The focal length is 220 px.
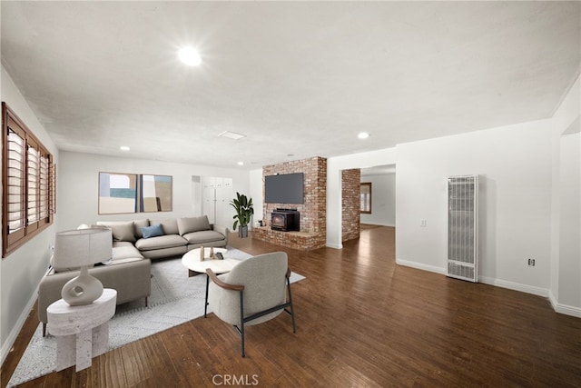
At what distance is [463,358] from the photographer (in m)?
1.95

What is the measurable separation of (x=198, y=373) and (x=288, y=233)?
444cm

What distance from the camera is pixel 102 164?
5.85 m

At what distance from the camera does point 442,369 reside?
182 cm

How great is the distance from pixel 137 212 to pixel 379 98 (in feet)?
22.3

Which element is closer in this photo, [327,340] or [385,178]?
[327,340]

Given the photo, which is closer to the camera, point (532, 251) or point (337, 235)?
point (532, 251)

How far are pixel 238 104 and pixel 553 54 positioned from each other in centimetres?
277

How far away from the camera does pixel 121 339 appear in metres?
2.16

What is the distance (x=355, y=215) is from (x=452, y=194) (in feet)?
12.7

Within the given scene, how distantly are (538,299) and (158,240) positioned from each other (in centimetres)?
650

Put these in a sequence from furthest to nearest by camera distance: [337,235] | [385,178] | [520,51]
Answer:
[385,178] → [337,235] → [520,51]

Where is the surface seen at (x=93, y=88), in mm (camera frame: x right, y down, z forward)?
(-1971, -1051, 2217)

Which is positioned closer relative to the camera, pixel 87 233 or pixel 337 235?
pixel 87 233

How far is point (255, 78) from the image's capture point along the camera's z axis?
6.66ft

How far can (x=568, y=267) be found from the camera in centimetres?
265

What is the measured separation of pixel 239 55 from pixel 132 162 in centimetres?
611

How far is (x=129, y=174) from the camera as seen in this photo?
6.27 m

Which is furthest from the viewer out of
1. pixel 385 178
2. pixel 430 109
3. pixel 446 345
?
pixel 385 178

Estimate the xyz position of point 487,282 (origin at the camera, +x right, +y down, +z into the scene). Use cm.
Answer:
(313, 140, 354)

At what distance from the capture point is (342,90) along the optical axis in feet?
7.45

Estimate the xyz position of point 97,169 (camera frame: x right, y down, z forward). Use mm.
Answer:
(-5025, -638, 5785)

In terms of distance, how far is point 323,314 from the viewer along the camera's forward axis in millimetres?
2662
